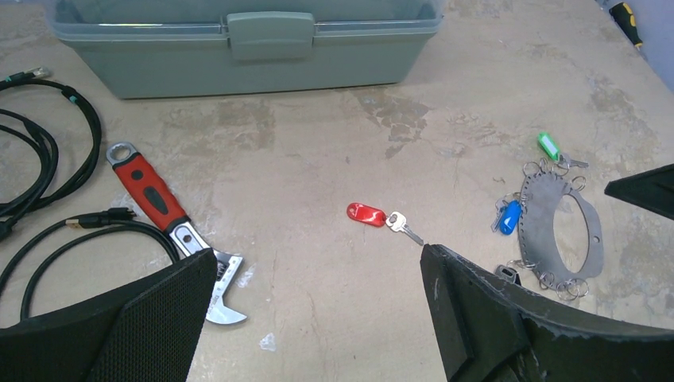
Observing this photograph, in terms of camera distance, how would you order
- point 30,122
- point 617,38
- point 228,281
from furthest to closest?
point 617,38
point 30,122
point 228,281

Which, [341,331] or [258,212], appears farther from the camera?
[258,212]

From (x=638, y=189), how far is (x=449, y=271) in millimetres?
295

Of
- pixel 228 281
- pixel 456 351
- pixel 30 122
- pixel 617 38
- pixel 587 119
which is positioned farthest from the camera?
pixel 617 38

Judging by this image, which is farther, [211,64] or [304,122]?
[304,122]

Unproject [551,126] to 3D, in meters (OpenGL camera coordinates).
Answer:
(0.331, 0.103, -0.535)

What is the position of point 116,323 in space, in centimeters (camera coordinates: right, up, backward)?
(-5.2, -3.0, -7.8)

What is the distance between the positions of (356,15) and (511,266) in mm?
354

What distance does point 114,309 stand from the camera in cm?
7.9

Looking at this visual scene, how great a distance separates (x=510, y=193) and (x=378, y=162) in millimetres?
187

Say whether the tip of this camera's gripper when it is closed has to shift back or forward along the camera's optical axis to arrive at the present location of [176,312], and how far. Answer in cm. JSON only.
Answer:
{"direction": "back", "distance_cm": 4.1}

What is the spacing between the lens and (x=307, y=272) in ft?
1.251

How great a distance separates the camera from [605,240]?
458 mm

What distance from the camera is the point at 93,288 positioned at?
343 mm

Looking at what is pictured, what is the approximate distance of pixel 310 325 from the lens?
358mm

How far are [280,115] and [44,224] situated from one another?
0.290m

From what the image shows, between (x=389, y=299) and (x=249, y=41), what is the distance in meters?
0.320

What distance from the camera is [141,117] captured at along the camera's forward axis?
0.434m

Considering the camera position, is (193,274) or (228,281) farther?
(228,281)

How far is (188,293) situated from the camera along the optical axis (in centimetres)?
11.6

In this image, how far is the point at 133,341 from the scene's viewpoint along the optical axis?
85 millimetres

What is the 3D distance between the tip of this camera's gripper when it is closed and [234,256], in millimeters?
241

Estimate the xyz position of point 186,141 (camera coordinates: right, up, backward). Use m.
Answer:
(-0.195, 0.064, -0.429)

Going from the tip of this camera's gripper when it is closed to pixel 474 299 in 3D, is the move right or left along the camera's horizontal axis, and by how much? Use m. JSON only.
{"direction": "right", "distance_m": 0.045}

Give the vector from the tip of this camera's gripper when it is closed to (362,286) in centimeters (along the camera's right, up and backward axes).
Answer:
(3.0, -8.0, -23.5)

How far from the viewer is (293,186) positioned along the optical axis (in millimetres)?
424

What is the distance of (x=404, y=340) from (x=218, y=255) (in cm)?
21.7
